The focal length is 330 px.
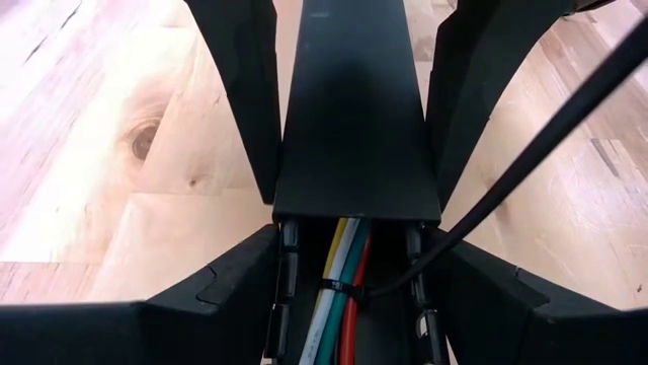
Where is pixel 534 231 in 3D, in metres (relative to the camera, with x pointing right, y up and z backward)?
(0.099, -0.022, -0.155)

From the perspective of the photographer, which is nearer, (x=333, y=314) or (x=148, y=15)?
(x=333, y=314)

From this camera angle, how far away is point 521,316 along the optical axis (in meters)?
0.061

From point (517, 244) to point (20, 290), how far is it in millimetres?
215

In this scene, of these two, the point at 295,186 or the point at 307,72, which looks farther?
the point at 307,72

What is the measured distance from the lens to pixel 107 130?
7.14 inches

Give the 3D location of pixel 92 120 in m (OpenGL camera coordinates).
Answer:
(-0.134, 0.037, -0.185)

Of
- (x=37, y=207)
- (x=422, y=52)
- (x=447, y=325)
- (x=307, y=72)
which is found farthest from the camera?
(x=422, y=52)

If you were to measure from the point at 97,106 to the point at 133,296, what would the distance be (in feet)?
0.402

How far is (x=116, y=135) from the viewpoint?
0.180 metres

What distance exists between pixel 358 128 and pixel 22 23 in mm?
277

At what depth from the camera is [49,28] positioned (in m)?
0.233

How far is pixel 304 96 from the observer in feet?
0.412

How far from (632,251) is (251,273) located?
177mm

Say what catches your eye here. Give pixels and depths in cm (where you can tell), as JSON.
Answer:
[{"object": "smooth flat cover", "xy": [354, 113], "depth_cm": 12.2}, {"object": "thin dark ziptie", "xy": [527, 152]}, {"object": "black slotted duct", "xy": [289, 254], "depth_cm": 9.8}]

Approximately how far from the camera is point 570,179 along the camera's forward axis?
0.566ft

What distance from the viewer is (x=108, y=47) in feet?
0.733

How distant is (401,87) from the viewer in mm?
129
